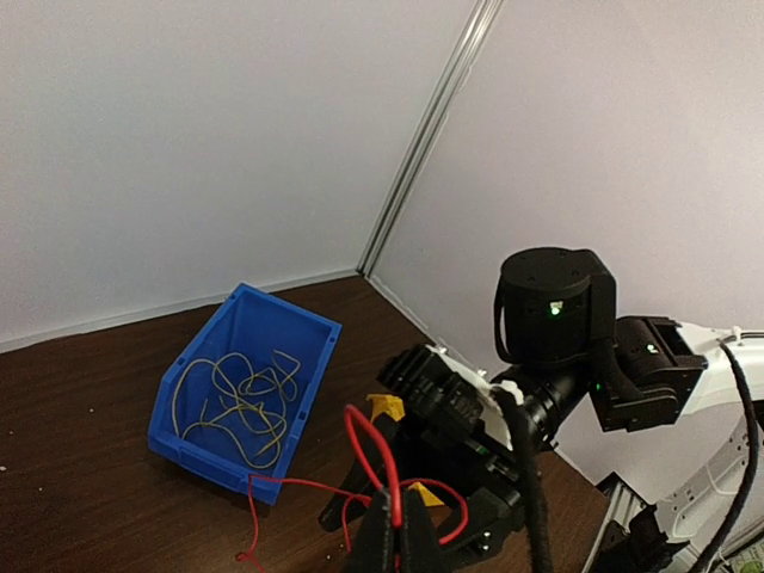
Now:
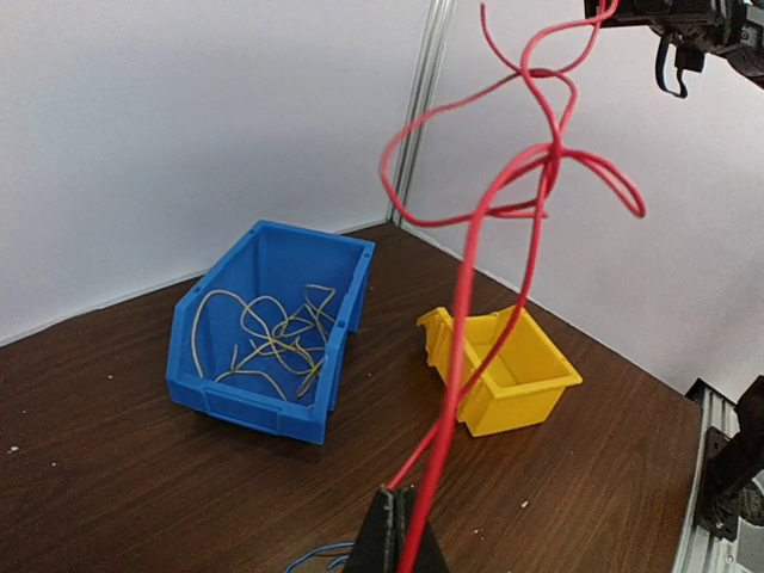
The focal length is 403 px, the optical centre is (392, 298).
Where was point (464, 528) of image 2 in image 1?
out of view
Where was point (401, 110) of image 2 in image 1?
[391, 173]
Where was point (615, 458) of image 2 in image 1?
[517, 541]
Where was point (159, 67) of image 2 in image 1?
[167, 117]
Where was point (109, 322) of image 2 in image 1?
[91, 351]
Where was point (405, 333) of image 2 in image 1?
[355, 402]
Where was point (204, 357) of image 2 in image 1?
[180, 417]
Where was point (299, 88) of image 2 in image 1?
[297, 148]
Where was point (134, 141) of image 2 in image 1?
[133, 185]
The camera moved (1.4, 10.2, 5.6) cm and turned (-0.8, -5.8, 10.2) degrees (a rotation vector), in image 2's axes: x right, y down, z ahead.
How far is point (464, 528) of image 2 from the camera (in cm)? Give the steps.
Match in image 1: out of view, so can't triangulate
Depth by eye ~ 31.3 cm
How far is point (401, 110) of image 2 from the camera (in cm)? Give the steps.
Match in image 1: (391, 173)
Lens distortion: too large to triangulate
Depth by eye ~ 74.9 cm
